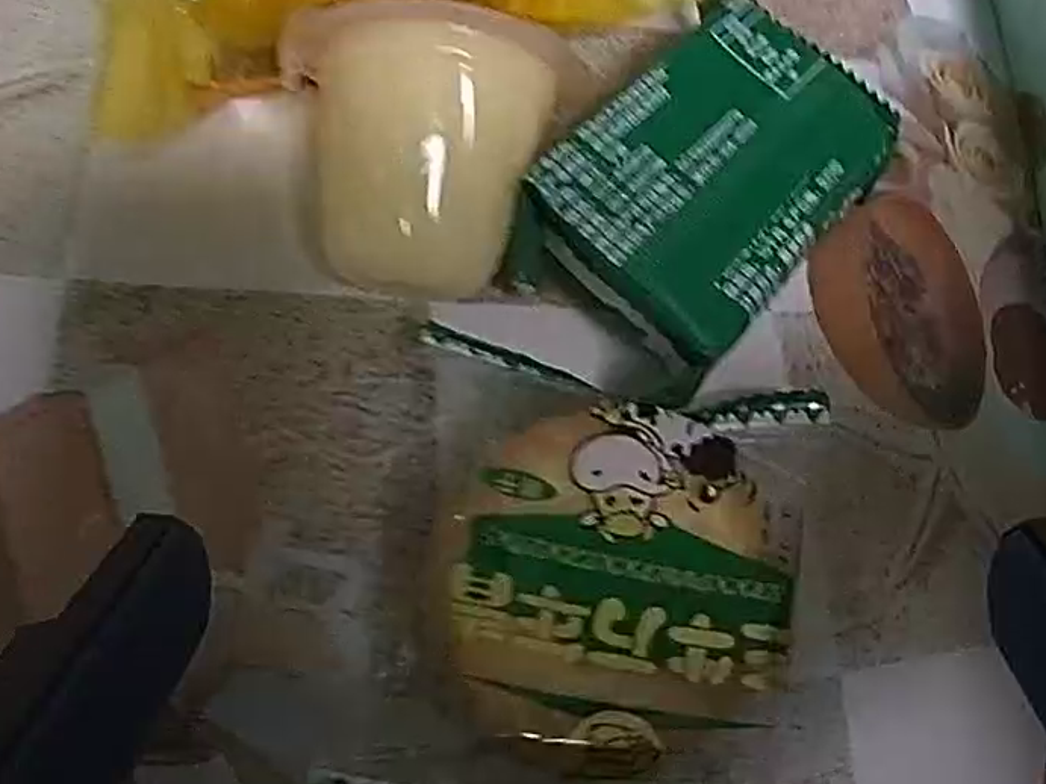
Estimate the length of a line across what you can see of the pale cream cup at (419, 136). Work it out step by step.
True size ≈ 4.4 cm
Opposite edges: (370, 290), (463, 2)
Size in pixels = √((463 - 370)² + (290 - 2)²) = 303 px
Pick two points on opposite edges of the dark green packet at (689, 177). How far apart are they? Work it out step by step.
True size ≈ 4.0 cm
Opposite edges: (603, 103), (796, 269)
Size in pixels = √((796 - 603)² + (269 - 103)²) = 255 px
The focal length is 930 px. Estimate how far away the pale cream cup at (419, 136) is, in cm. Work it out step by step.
Distance = focal length · true size / size in pixels = 930 · 4.4 / 303 = 13.5 cm
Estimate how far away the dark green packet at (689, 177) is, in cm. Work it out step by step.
Distance = focal length · true size / size in pixels = 930 · 4.0 / 255 = 14.6 cm
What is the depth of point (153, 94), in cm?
14.0
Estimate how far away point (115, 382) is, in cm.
12.8
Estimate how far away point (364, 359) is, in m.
0.141
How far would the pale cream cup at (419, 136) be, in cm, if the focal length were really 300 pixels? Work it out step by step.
Distance = focal length · true size / size in pixels = 300 · 4.4 / 303 = 4.4 cm
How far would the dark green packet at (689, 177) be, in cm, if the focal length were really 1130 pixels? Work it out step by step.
Distance = focal length · true size / size in pixels = 1130 · 4.0 / 255 = 17.7 cm
